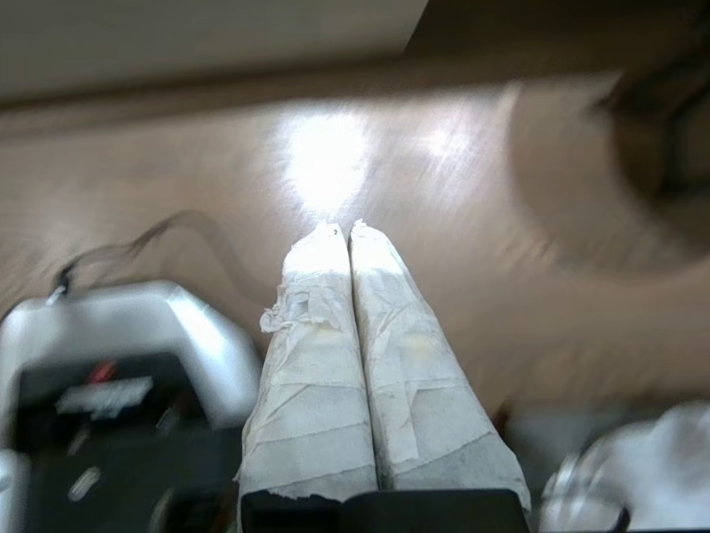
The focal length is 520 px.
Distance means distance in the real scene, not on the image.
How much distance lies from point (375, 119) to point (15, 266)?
76.2cm

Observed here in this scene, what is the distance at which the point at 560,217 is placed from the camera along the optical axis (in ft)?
3.401

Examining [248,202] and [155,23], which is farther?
[248,202]

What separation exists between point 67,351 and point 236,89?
568 millimetres

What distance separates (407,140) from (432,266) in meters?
0.245

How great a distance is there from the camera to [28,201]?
95.8cm

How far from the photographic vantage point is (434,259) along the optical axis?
3.350ft

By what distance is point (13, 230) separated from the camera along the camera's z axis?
3.140ft

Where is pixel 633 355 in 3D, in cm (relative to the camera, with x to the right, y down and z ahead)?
(53.8, 17.4, 105.9)

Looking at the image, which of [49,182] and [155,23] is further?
[49,182]

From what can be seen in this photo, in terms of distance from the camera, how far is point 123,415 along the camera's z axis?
30.11 inches

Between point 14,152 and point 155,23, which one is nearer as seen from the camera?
point 155,23

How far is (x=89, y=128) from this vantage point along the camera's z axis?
0.964 meters

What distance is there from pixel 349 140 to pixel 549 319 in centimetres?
51.7

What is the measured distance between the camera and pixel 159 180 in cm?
97.7

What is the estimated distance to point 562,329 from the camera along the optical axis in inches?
41.20

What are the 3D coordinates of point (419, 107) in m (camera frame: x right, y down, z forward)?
(0.121, -0.302, 1.008)

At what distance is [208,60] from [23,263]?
0.541 metres

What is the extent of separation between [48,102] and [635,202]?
1.152 m

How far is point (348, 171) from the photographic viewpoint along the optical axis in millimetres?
1003

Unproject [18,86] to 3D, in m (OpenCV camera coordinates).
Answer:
(-0.572, -0.307, 0.828)
